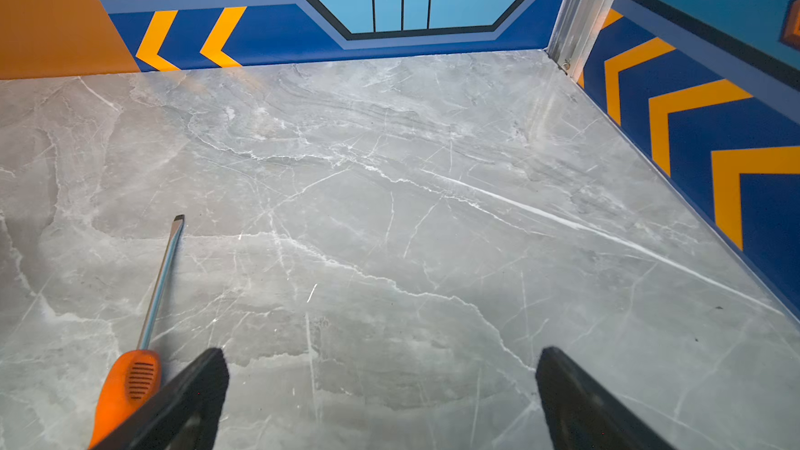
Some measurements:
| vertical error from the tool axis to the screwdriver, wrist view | 2.1 inches down |
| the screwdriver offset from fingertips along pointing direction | 1.1 inches |
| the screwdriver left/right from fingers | 4.7 inches to the left |
